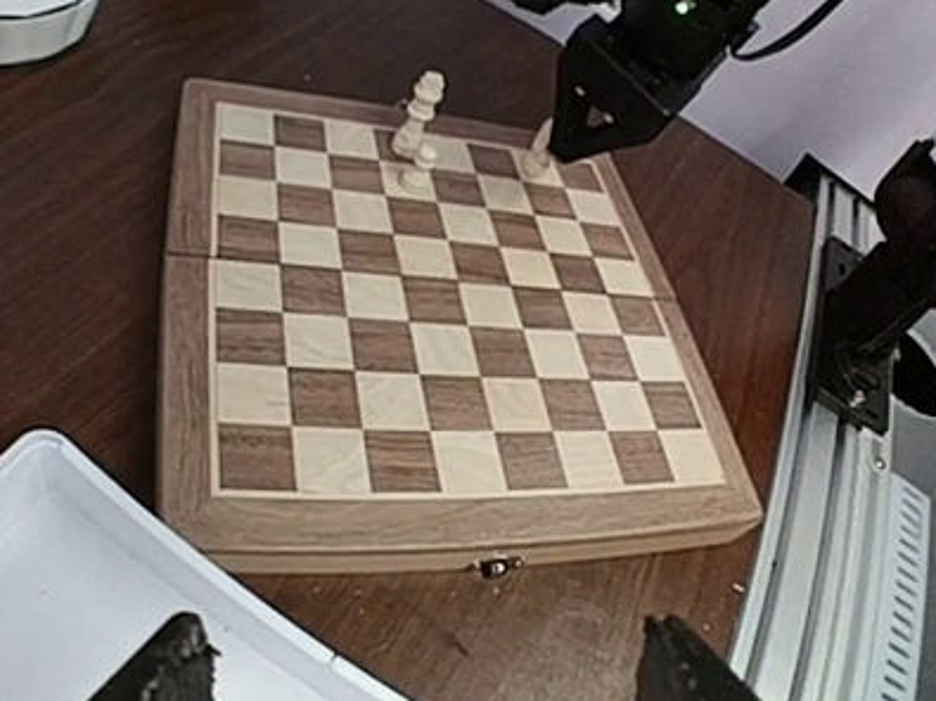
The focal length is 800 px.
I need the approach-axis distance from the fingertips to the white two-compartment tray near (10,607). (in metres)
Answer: 0.105m forward.
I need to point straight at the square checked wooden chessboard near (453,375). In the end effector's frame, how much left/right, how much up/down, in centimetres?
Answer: You'd move 1.2cm right and 11.8cm down.
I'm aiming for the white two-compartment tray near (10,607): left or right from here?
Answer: My answer: left.
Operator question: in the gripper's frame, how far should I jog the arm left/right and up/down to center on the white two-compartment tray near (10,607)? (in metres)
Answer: The gripper should go 0.153m left and 0.136m down.
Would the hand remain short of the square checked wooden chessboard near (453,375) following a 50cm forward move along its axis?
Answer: no
